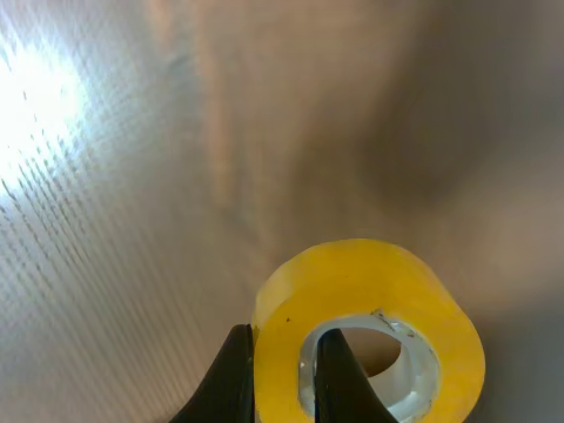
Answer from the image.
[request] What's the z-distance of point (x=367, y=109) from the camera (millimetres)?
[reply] 158 millimetres
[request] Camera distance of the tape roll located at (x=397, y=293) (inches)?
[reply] 3.2 inches
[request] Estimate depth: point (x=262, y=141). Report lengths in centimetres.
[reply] 15.5 centimetres
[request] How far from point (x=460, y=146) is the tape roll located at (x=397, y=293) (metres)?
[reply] 0.117 metres
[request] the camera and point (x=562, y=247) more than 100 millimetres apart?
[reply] Yep
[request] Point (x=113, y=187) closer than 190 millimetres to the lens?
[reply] Yep
